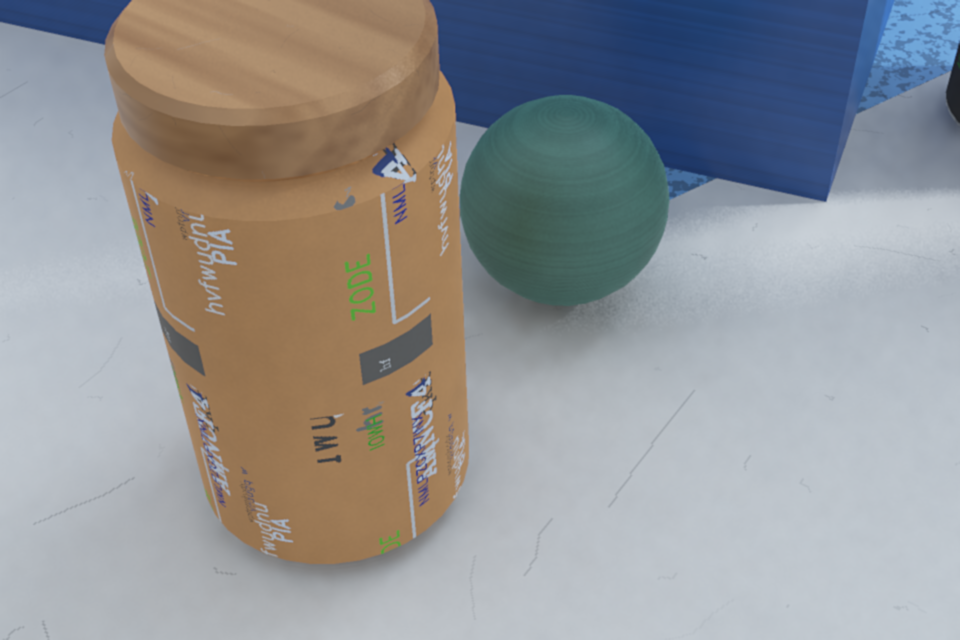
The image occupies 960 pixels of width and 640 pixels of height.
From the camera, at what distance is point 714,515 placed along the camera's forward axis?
0.304 metres

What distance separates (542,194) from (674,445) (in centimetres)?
7.1

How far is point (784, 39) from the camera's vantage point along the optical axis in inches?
14.14

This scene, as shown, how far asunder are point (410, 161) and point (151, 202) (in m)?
0.047

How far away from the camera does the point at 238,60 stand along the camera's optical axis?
22.1 centimetres

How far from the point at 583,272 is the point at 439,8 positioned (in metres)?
0.117

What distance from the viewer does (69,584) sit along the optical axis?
294 mm

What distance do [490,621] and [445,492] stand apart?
31 mm

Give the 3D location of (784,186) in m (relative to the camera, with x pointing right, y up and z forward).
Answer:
(0.093, 0.041, 0.391)

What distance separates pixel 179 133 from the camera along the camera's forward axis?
0.704 feet

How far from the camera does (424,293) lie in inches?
9.82

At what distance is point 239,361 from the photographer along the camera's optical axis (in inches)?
9.71

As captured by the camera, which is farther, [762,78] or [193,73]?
[762,78]

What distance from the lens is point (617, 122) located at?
33.0 cm

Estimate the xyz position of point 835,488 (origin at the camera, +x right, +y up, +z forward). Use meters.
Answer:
(0.086, -0.041, 0.309)

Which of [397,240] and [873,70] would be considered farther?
[873,70]

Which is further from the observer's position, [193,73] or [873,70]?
[873,70]
